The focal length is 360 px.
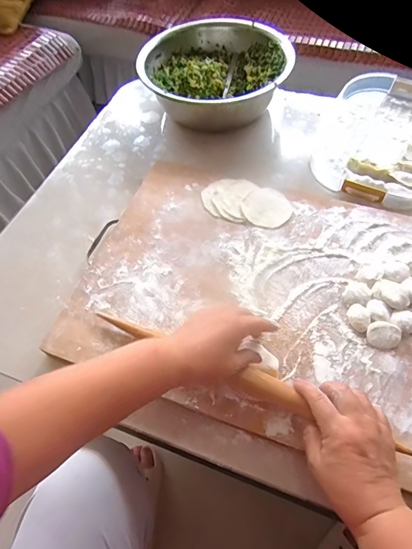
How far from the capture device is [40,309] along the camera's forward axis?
49.4 centimetres

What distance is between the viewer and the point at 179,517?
29.74 inches

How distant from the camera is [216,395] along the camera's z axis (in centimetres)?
40.3

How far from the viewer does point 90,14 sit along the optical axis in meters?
1.10

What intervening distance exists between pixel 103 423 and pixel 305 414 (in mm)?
197

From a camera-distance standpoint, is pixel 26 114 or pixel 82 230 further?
pixel 26 114

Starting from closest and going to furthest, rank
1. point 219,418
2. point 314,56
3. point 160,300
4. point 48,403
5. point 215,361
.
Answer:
point 48,403 < point 215,361 < point 219,418 < point 160,300 < point 314,56

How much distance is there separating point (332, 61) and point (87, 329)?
93.7 cm

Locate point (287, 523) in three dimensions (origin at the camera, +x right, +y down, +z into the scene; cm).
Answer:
(16.4, 49.9, 71.7)

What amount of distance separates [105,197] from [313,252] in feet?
1.14

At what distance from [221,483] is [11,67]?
118.0 centimetres

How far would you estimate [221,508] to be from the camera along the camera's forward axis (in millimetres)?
760

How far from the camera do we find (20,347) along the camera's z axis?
1.518ft

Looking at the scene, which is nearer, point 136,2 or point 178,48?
point 178,48

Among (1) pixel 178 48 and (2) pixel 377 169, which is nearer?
(2) pixel 377 169

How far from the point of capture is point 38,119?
3.466 ft

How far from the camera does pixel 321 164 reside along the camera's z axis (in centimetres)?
61.6

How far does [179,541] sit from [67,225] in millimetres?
669

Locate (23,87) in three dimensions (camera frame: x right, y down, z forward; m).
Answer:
(-0.500, -0.513, 0.981)

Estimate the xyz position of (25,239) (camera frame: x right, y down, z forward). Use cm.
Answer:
(-28.0, -5.5, 55.5)

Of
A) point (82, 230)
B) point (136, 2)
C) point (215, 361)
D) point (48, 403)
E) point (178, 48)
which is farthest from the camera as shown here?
point (136, 2)

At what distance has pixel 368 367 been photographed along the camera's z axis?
41.0cm

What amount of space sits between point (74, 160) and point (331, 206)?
458mm
